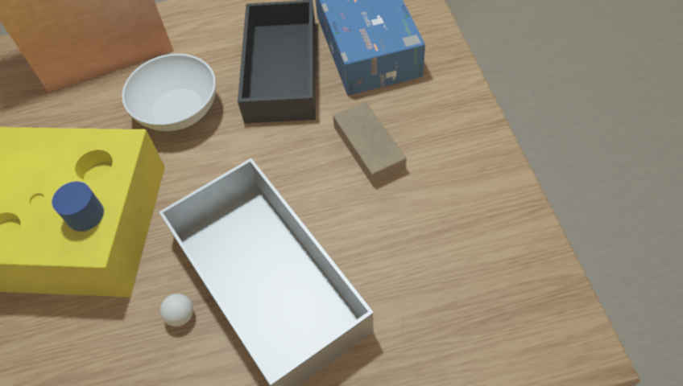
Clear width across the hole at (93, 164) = 3.3 cm
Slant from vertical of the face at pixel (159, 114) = 90°
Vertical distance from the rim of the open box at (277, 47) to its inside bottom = 3.0 cm
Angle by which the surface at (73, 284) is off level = 90°
